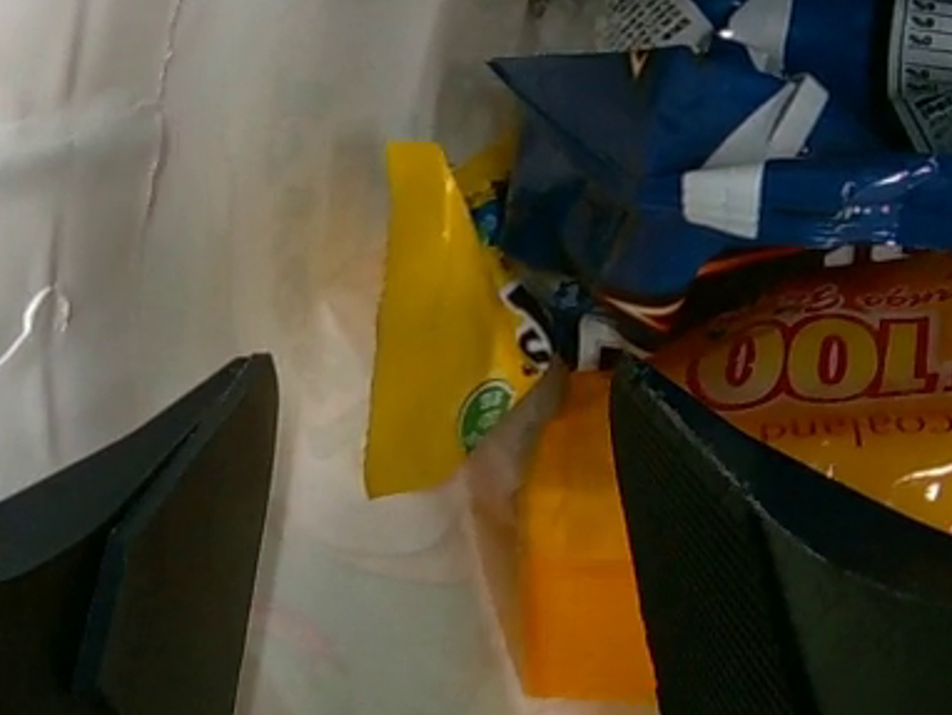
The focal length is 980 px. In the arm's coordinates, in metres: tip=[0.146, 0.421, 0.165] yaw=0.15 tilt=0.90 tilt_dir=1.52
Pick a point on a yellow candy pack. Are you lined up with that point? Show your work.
Yellow candy pack: at (439, 335)
Spot straight below the gripper: (412, 342)
Offset right in the image: about 0.005 m
Offset up in the image: about 0.001 m
Image right, in the arm's axes = (cos(yaw), sin(yaw)) = (cos(0.15), sin(0.15)) = (0.989, 0.149)
Image up, in the arm's axes = (-sin(yaw), cos(yaw)) = (-0.149, 0.989)
Move = offset right * image right + offset up * image up = 0.005 * (0.989, 0.149) + 0.001 * (-0.149, 0.989) = (0.005, 0.002) m
Goal = tip + move = (0.146, 0.421) + (0.005, 0.002) = (0.151, 0.423) m
Distance to move = sqrt(0.005^2 + 0.002^2) = 0.005 m
Lined up (within 0.02 m)? 0.005 < 0.02, so yes
